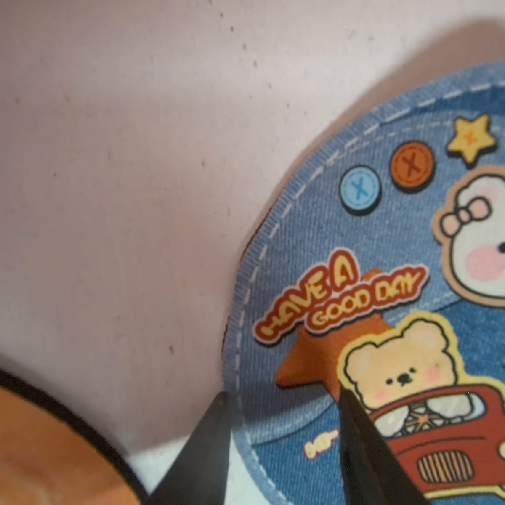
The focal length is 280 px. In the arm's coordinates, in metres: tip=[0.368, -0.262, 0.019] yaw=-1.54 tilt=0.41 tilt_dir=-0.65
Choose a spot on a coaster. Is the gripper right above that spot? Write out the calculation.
Coaster: pixel (414, 276)
Where the gripper would land: (280, 405)
Error right in the image: about 0.043 m
Error up in the image: about 0.042 m
Image right, in the arm's axes = (cos(yaw), sin(yaw)) = (cos(-1.54), sin(-1.54)) = (0.031, -1.000)
Image up, in the arm's axes = (-sin(yaw), cos(yaw)) = (1.000, 0.031)
Move = error right * image right + error up * image up = 0.043 * (0.031, -1.000) + 0.042 * (1.000, 0.031) = (0.043, -0.042) m
Goal = tip + move = (0.368, -0.262) + (0.043, -0.042) = (0.411, -0.304) m
Length of the move = sqrt(0.043^2 + (-0.042)^2) = 0.060 m
Lined up (within 0.02 m)? 0.060 >= 0.02, so no
